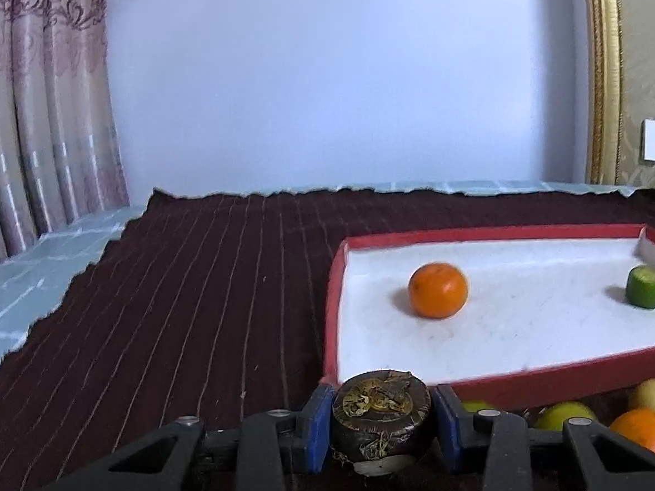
Prompt: Tapping the orange at [438, 286] on its left side as the camera sees it: will that move the orange at [438, 286] away from the green fruit at [553, 419]?
Response: No

Prompt: Suppose two grippers wait at opposite side edges of the image. Which one, right or left, has the shorter reach to the tray at [546, 328]?
Response: Right

Prompt: Would the camera flash's light be stronger by the time it reached the green fruit at [553, 419] than at the orange at [438, 286]?
Response: Yes

Prompt: After the wrist spins the camera 360 degrees about its viewing axis, where does the tray at [546, 328] appear, left or right?
Response: Right

Prompt: Which way, left or right, would the green fruit at [553, 419] travel in the picture if someone kicked it straight at the orange at [438, 286]?
Response: Left

